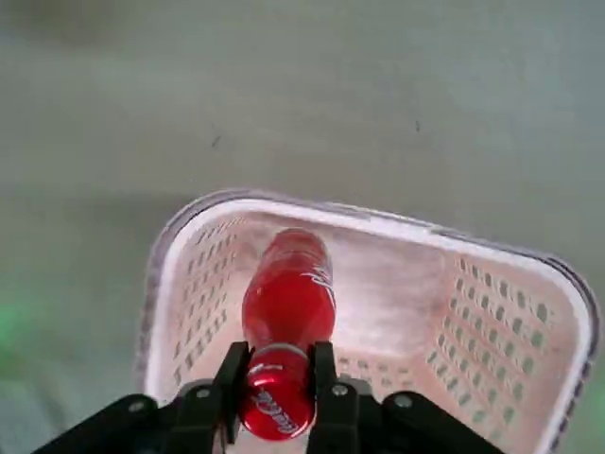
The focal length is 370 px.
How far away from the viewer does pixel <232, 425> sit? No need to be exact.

12 cm.

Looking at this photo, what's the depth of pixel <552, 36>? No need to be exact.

34 cm.

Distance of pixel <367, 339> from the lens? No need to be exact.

43 cm.

